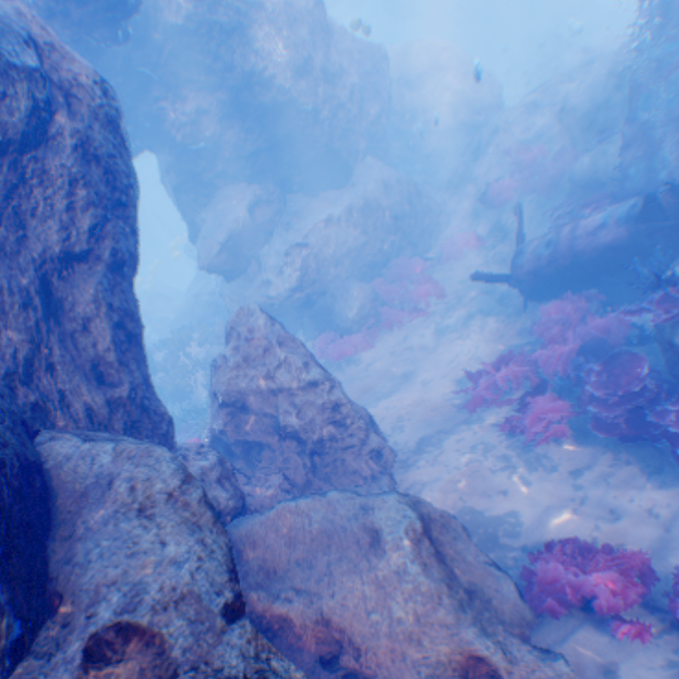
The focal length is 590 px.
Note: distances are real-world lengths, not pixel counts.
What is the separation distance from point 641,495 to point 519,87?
45.9 meters

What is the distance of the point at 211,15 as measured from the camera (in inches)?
696

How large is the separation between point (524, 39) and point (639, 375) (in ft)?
158

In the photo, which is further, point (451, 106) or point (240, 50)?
point (451, 106)

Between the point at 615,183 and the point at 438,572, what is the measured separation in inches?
455

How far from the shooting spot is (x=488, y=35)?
53.1 m

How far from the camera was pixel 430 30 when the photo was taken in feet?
177

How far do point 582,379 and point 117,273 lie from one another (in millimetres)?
8082

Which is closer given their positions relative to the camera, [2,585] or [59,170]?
[2,585]

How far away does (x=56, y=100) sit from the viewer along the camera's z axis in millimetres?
7613

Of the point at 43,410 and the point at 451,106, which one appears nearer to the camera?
the point at 43,410

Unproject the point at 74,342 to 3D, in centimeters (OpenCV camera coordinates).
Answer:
(-338, 6, 729)

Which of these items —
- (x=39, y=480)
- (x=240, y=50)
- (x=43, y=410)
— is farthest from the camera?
(x=240, y=50)

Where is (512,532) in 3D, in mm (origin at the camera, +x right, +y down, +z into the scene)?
(2675, 3072, 9198)

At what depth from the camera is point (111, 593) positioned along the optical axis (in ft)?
13.4

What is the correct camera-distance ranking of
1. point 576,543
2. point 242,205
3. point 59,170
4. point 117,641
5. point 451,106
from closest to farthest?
1. point 117,641
2. point 59,170
3. point 576,543
4. point 242,205
5. point 451,106

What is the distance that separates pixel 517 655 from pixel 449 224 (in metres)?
19.0

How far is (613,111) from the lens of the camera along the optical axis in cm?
1875

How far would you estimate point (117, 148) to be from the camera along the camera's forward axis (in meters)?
8.47

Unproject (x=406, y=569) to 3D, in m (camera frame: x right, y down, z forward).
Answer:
(0.77, 2.66, 6.55)

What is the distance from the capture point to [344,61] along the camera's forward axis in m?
23.2

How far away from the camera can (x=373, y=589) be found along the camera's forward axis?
255 inches

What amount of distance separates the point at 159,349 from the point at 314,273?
34.7 feet
